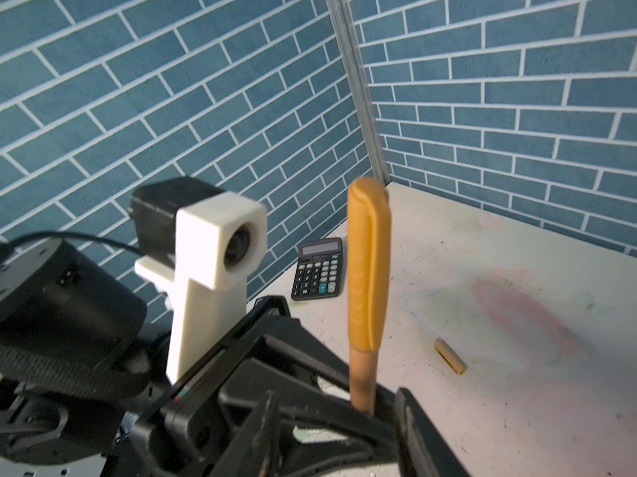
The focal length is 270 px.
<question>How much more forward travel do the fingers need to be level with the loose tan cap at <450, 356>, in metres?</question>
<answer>0.240 m</answer>
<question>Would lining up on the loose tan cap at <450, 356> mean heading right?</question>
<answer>yep</answer>
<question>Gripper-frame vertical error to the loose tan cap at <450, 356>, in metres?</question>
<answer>down by 0.238 m</answer>
